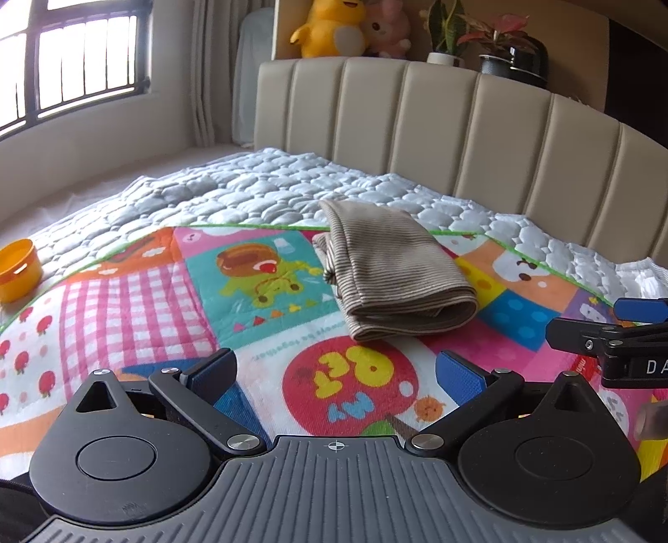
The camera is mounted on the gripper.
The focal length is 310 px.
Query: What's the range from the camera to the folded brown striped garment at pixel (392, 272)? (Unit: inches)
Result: 13.6 in.
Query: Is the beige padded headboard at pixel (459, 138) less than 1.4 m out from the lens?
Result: Yes.
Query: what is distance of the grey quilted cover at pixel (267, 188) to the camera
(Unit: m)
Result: 0.674 m.
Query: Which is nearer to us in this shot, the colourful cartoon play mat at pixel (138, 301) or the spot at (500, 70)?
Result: The colourful cartoon play mat at pixel (138, 301).
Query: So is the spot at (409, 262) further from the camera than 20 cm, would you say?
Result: Yes.
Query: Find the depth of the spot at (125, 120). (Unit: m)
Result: 1.194 m.
